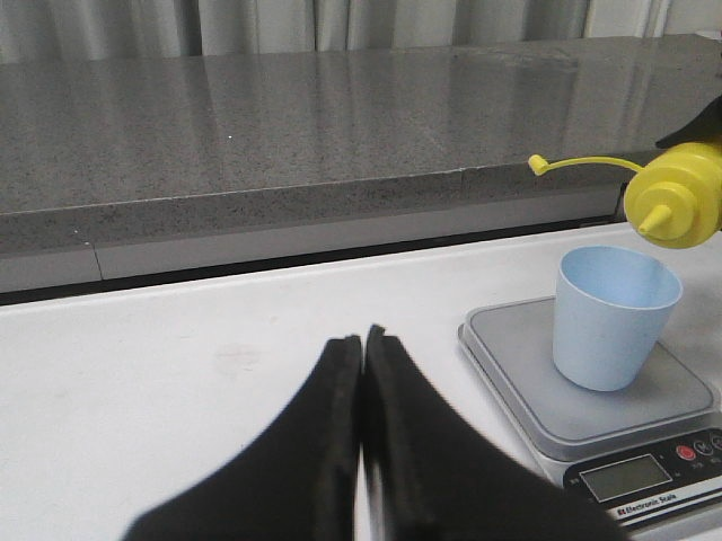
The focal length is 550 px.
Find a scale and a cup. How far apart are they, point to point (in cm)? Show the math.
Scale: at (637, 448), depth: about 37.0 cm
Cup: at (607, 312), depth: about 34.8 cm
Difference across the image: about 9.7 cm
Depth difference = 37.0 - 34.8 = 2.2 cm
Total distance = sqrt(difference across the image^2 + depth difference^2) = sqrt(9.7^2 + 2.2^2) = 9.9 cm
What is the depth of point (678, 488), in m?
0.34
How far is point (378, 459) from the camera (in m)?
0.09
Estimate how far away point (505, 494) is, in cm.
6.4
